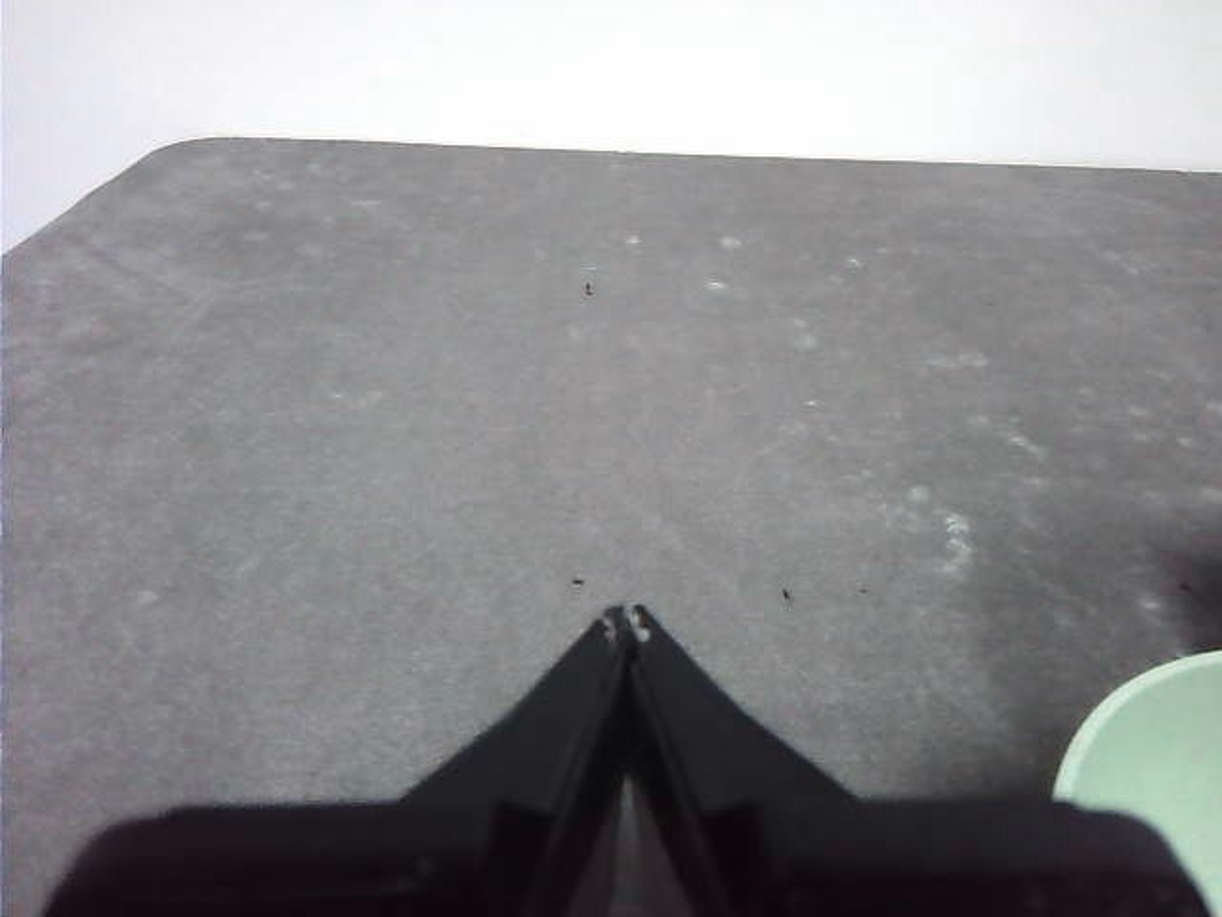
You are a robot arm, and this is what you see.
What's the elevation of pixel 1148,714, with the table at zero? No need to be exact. 0.07 metres
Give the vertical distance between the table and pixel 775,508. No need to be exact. 0.00 metres
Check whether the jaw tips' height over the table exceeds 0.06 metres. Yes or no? Yes
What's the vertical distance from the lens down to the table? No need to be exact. 0.22 metres
